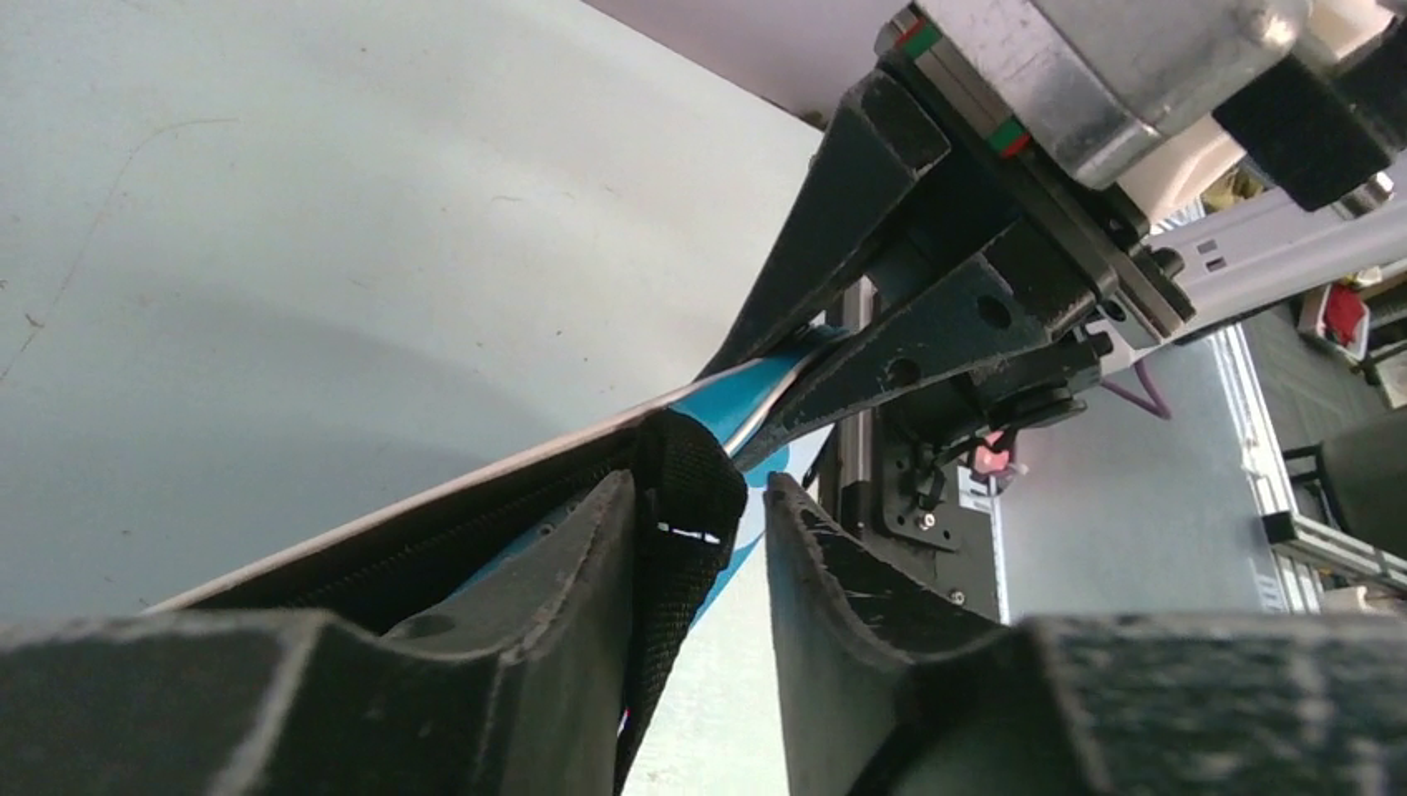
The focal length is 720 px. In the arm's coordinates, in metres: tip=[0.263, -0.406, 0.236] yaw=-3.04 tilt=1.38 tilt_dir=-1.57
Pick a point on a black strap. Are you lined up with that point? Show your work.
Black strap: pixel (691, 488)
Spot straight below the gripper: (699, 485)
Offset right in the image ≈ -0.002 m
Offset up in the image ≈ -0.002 m
Image right, in the arm's axes = (cos(yaw), sin(yaw)) = (cos(-3.04), sin(-3.04)) = (-0.995, -0.101)
Image up, in the arm's axes = (-sin(yaw), cos(yaw)) = (0.101, -0.995)
Move = offset right × image right + offset up × image up = -0.002 × (-0.995, -0.101) + (-0.002) × (0.101, -0.995) = (0.002, 0.002) m
Goal = tip + move = (0.263, -0.406) + (0.002, 0.002) = (0.265, -0.404) m
Distance to move = √(0.002² + 0.002²) = 0.003 m
Lined up (within 0.02 m)? 0.003 < 0.02, so yes
